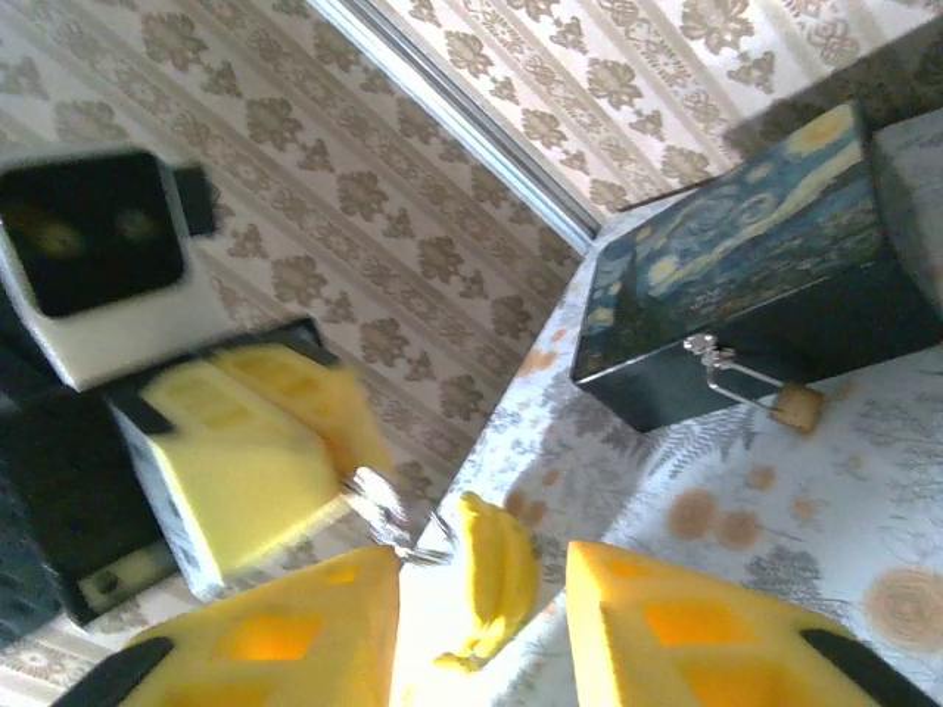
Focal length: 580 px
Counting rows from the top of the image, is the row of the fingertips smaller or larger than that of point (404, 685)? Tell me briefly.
The row number is smaller for the fingertips.
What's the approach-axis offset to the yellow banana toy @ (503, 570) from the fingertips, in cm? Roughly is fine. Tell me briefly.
29cm more.
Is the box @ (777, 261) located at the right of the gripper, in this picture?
yes
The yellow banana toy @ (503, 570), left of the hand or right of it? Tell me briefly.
My answer: right.
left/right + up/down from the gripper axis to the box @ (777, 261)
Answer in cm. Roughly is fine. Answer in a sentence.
Move the gripper 20cm to the right and 3cm down.
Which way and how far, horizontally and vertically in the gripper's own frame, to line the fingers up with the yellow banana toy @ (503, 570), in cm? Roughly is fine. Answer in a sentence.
Go 2cm to the right and 30cm down.
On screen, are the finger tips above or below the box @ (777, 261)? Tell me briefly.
In the photo, the finger tips are below the box @ (777, 261).
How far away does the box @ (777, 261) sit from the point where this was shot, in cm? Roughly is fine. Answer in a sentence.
Its depth is about 37cm.
